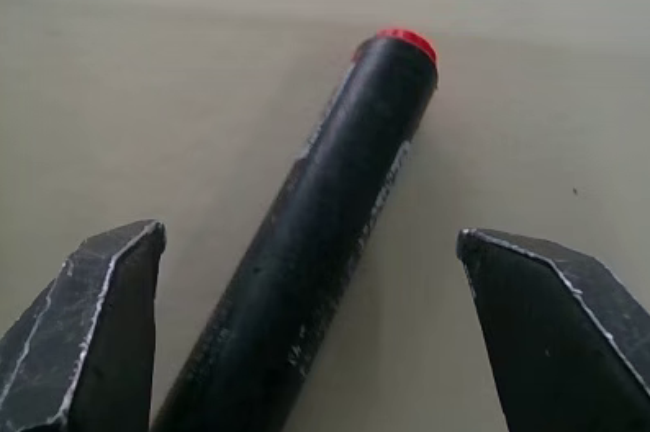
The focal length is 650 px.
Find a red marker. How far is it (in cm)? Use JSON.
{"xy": [305, 256], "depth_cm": 11.2}
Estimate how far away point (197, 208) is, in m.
0.12
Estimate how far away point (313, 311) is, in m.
0.11
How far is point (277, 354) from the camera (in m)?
0.10
